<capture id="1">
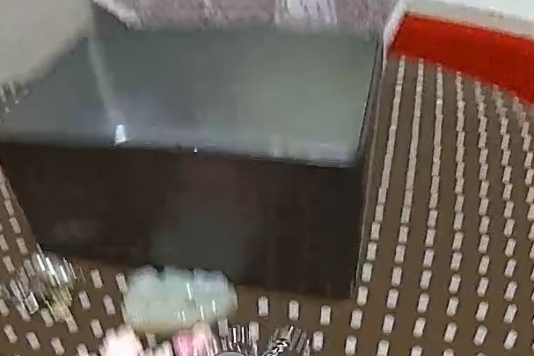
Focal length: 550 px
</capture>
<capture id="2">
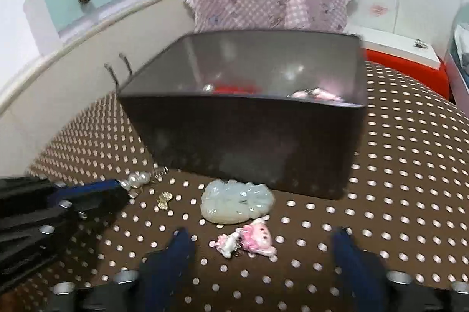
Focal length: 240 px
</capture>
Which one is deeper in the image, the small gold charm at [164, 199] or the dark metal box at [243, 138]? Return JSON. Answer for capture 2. {"answer": "small gold charm"}
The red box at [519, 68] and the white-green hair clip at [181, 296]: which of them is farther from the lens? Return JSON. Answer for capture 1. {"answer": "red box"}
